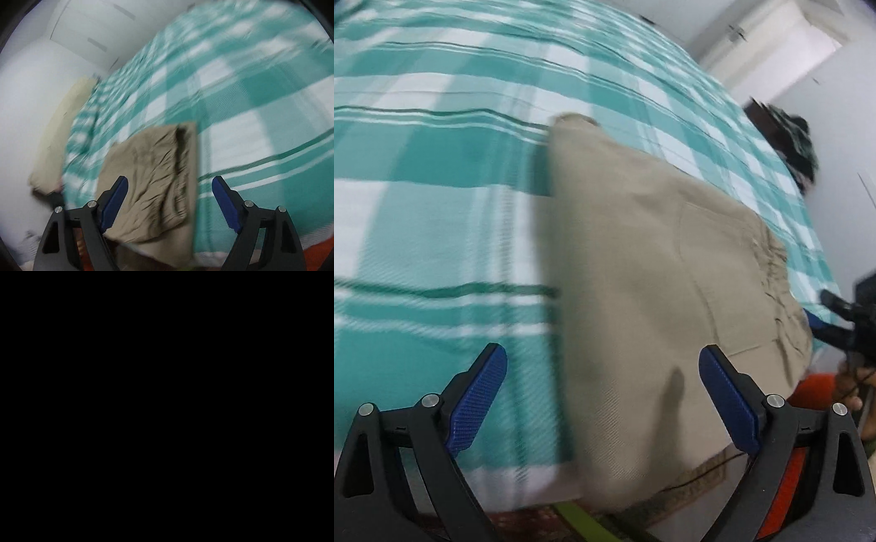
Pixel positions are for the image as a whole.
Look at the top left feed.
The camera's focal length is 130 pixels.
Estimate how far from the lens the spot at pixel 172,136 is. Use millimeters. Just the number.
186
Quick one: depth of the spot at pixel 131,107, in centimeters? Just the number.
47.6
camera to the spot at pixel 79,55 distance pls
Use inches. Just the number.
61.2
